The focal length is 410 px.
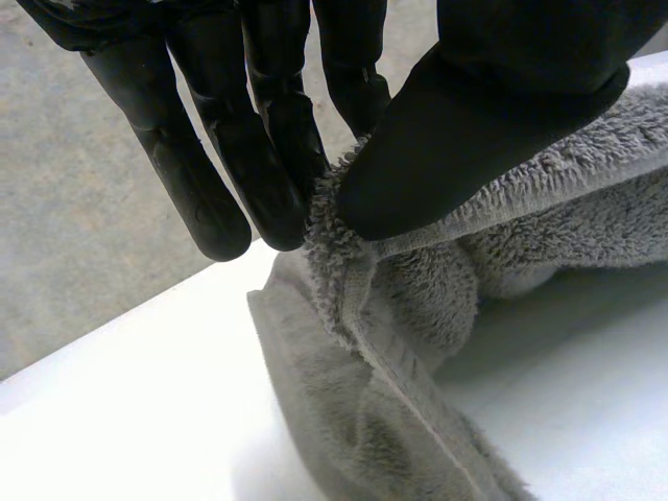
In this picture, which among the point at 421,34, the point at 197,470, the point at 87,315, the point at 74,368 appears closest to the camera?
the point at 197,470

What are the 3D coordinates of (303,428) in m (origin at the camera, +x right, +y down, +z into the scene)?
(-0.018, 0.098, 0.229)

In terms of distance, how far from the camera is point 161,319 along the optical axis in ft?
1.713

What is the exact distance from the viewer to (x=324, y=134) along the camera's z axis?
710 mm

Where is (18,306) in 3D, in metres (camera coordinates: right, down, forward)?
(-0.449, 0.074, 0.575)

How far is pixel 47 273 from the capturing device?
0.582 m

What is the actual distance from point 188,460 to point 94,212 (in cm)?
46.8

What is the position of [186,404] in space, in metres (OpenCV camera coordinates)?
(-0.113, 0.114, 0.309)

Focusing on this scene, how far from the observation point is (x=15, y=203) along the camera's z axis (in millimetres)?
552

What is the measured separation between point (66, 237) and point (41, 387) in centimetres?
21.3

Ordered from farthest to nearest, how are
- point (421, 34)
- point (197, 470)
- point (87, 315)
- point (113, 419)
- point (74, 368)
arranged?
point (421, 34), point (87, 315), point (74, 368), point (113, 419), point (197, 470)

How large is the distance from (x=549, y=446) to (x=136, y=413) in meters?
0.302

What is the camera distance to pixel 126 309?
0.631 metres

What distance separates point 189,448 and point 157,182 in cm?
46.1

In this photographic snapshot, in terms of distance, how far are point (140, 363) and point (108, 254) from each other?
0.261m

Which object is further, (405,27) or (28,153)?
(405,27)

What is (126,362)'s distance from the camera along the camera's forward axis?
0.437 metres

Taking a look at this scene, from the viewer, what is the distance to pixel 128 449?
0.287 metres

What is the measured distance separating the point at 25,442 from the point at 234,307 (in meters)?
0.218

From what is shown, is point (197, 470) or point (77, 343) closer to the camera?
point (197, 470)

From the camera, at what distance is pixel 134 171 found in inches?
23.71

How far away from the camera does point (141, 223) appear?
0.619 metres
